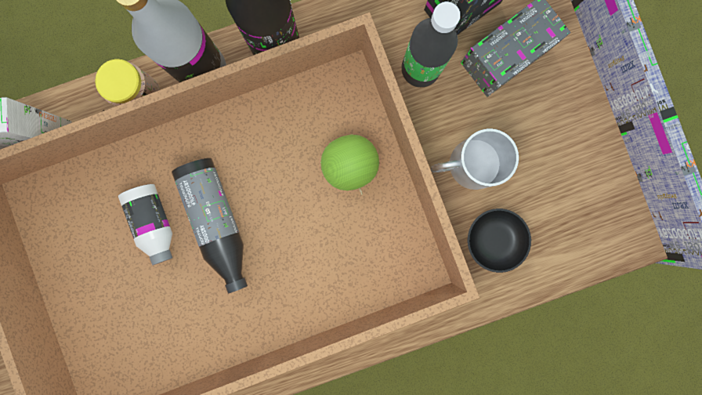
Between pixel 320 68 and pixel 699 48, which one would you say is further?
pixel 699 48

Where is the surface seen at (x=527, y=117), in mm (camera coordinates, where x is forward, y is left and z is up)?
(896, -268, 121)

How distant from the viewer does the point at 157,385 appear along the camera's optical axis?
2.865 ft

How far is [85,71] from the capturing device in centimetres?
175.8

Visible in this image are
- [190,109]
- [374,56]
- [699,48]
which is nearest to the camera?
[374,56]

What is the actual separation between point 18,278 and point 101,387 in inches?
7.79

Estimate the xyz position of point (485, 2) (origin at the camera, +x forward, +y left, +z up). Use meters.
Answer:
(0.808, -0.184, 0.266)

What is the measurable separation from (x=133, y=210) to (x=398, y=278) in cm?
39.3

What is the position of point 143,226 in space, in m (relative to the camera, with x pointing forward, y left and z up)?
(0.830, 0.291, -0.040)

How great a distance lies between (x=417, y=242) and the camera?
885mm

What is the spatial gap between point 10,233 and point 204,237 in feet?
0.956

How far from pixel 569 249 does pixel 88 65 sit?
1487 mm

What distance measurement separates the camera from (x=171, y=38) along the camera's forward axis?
683 mm

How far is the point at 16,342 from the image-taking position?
0.778 meters

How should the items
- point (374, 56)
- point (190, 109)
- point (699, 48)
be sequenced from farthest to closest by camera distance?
point (699, 48) > point (190, 109) > point (374, 56)

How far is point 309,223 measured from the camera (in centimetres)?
88.4

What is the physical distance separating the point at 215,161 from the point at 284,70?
173mm

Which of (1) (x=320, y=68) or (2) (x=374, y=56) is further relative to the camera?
(1) (x=320, y=68)

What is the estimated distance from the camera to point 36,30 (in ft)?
5.781

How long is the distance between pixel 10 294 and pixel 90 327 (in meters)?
0.122

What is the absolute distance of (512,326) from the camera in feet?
5.701

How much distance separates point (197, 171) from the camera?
0.828 metres
